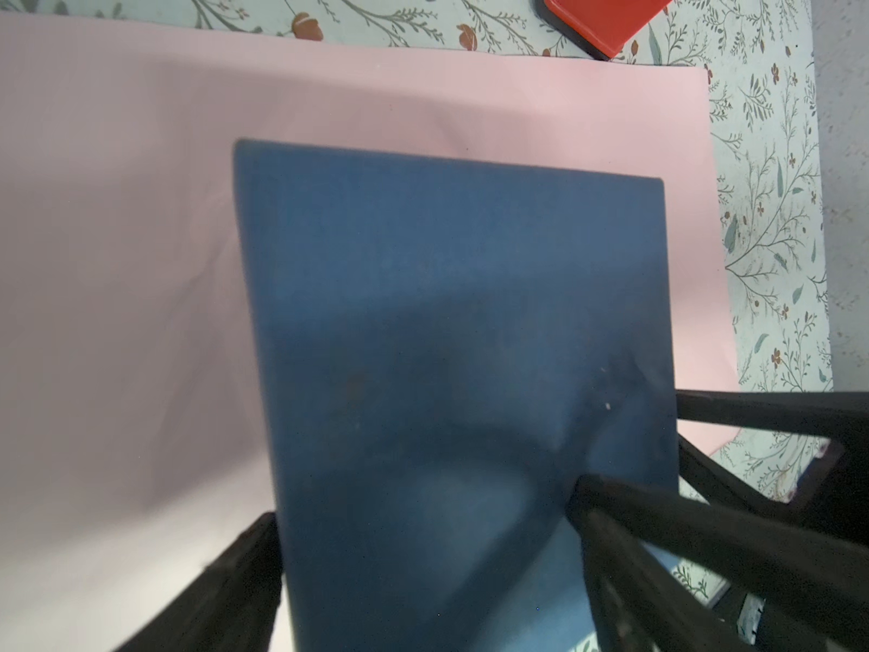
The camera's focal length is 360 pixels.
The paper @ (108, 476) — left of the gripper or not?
yep
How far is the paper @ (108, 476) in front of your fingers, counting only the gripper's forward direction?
22 mm
